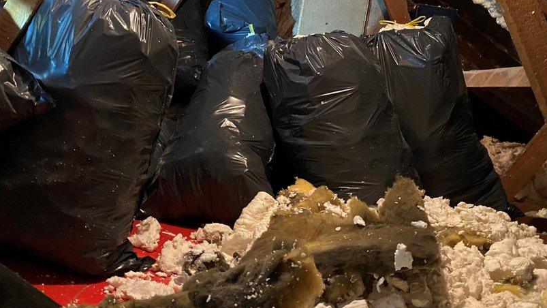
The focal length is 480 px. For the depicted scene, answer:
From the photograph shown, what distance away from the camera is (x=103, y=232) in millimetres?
1218

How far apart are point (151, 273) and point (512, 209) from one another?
55.4 inches

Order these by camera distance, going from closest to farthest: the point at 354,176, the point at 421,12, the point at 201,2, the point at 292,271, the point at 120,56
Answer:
the point at 292,271 → the point at 120,56 → the point at 354,176 → the point at 421,12 → the point at 201,2

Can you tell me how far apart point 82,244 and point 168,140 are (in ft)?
2.07

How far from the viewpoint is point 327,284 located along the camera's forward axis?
3.33ft

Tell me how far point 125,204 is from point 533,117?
7.06 ft

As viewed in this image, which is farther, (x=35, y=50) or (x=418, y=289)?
(x=35, y=50)

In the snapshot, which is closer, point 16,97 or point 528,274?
point 16,97

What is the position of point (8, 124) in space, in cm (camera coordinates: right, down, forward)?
(-58, -7, 108)

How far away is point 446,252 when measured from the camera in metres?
1.15

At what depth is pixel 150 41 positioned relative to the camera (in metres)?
1.24

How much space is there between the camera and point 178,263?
132 cm

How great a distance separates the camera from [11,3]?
1.25 m

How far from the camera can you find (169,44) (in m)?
1.30

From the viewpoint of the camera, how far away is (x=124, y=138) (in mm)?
1223

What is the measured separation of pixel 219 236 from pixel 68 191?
0.44 meters

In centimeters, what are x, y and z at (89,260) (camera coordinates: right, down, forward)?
(-45, 26, 121)

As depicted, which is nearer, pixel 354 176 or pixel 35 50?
pixel 35 50

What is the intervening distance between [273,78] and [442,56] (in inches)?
23.0

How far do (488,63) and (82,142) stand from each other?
2232 mm

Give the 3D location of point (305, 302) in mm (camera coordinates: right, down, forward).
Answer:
(60, 276, 901)

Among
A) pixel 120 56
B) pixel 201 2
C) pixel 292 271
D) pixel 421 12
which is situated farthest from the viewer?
pixel 201 2

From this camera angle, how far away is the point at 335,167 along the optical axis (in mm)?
1523
